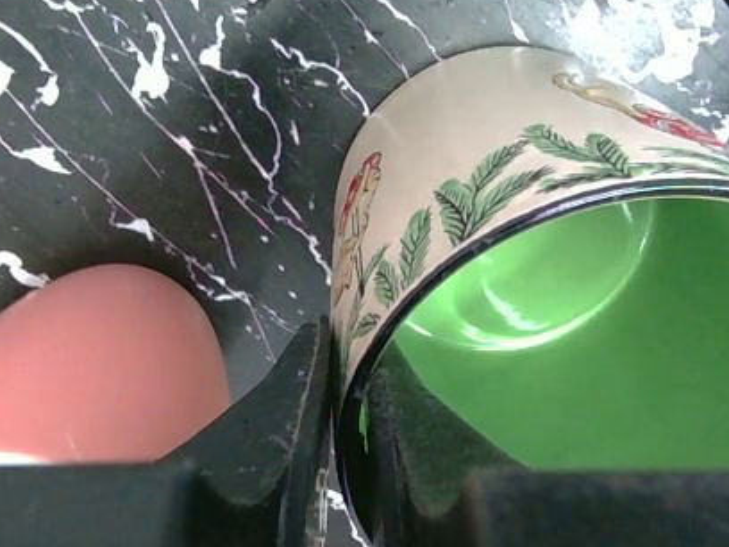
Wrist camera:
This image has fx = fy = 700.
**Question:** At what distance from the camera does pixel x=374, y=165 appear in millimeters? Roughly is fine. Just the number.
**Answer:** 171

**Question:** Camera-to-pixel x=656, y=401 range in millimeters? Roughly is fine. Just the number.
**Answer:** 173

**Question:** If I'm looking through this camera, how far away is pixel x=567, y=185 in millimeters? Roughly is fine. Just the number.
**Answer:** 108

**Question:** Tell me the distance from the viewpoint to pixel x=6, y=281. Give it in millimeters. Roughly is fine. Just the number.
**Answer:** 223

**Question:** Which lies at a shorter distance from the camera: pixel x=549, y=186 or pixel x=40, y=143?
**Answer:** pixel x=549, y=186

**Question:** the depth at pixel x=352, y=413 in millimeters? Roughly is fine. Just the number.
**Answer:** 113

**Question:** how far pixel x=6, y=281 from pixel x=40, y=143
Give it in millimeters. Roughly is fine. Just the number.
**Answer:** 49

